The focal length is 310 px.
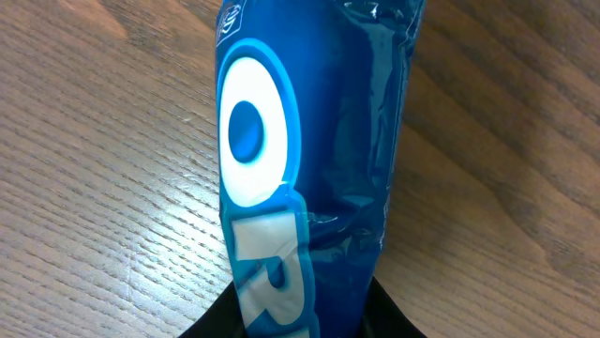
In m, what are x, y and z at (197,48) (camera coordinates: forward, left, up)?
(0.095, 0.033, 0.038)

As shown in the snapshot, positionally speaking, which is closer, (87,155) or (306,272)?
(306,272)

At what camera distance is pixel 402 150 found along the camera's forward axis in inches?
4.04

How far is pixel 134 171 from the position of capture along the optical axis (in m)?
0.100

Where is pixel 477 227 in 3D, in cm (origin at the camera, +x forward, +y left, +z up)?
(10.7, -6.2, -2.1)

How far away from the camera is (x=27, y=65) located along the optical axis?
0.094 m

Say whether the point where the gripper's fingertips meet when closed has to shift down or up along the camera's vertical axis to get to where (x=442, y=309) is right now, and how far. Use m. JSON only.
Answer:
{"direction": "down", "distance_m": 0.018}

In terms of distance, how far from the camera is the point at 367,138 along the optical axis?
61 millimetres

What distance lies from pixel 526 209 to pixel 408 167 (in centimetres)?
4.6

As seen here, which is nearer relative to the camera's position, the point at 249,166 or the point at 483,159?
the point at 249,166

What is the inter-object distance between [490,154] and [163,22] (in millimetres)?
115

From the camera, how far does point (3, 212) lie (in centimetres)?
10.1

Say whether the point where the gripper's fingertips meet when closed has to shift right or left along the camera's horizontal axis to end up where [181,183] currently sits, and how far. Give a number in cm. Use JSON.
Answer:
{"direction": "left", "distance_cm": 3.9}

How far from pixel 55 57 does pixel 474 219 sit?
0.486ft

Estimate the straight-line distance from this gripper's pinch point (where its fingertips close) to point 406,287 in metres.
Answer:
0.042

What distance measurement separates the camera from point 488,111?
102 millimetres

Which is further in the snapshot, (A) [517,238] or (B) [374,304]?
(A) [517,238]

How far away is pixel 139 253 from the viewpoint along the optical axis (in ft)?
0.341

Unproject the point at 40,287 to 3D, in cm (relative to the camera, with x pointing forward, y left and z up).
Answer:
(10.5, 9.1, -4.1)

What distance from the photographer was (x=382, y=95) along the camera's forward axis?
0.201 feet

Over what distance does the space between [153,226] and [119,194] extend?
15 millimetres

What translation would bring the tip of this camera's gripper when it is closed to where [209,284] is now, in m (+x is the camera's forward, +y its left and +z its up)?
(0.011, 0.032, -0.006)

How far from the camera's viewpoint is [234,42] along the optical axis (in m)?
0.063

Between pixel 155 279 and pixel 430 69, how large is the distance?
117 millimetres

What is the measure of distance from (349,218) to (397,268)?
5.9cm
